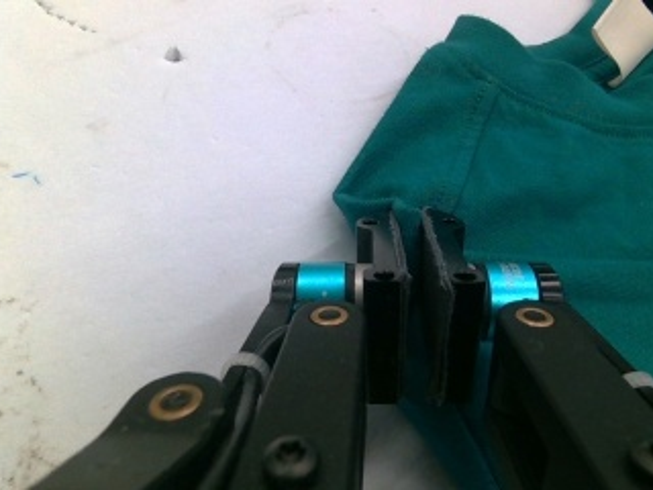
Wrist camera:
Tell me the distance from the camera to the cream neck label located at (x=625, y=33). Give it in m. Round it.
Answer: 0.14 m.
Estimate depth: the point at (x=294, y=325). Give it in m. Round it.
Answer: 0.07 m.
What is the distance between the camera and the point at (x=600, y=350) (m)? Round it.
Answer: 0.06 m.
